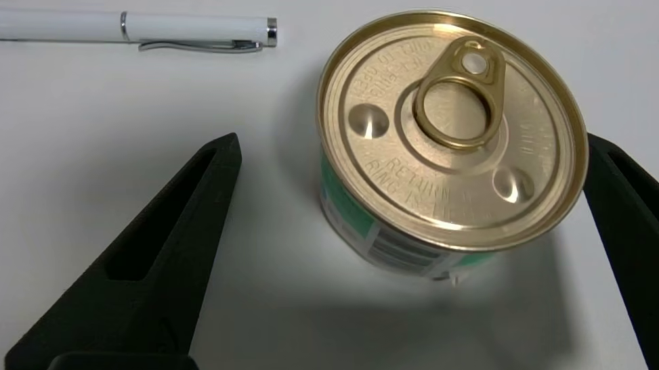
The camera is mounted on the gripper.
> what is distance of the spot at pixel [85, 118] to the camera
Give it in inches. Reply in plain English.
The range from the camera to the spot at pixel [85, 118] is 5.6 in.
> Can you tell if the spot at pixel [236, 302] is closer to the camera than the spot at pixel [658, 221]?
No
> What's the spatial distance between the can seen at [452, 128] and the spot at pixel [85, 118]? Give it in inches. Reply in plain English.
The actual distance between the can seen at [452, 128] and the spot at pixel [85, 118] is close to 4.4 in.
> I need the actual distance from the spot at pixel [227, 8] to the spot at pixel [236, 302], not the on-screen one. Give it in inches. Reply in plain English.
The spot at pixel [236, 302] lies at a distance from the spot at pixel [227, 8] of about 4.4 in.
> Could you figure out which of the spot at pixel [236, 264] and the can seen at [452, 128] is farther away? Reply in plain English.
Of the spot at pixel [236, 264] and the can seen at [452, 128], the more remote from the camera is the spot at pixel [236, 264].
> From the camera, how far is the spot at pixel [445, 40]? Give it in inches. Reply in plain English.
The spot at pixel [445, 40] sits 4.8 in from the camera.
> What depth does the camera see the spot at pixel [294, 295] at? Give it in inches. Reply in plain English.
Relative to the camera, the spot at pixel [294, 295] sits at a depth of 4.9 in.
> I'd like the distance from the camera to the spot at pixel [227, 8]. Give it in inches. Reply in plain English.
From the lens, the spot at pixel [227, 8] is about 6.7 in away.
